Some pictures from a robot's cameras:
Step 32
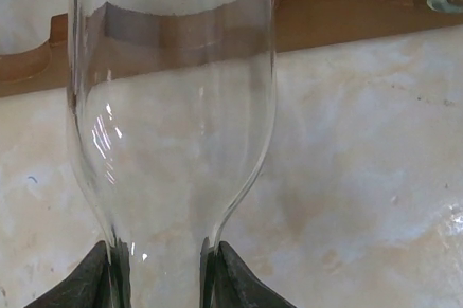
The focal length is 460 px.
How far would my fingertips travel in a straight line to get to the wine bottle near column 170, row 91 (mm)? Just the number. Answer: 54
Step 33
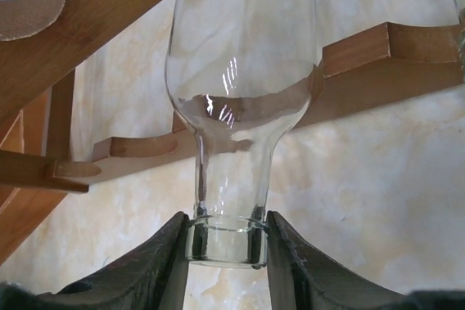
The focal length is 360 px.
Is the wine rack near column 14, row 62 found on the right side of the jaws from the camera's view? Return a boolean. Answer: False
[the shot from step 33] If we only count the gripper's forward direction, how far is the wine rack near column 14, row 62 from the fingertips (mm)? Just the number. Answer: 24
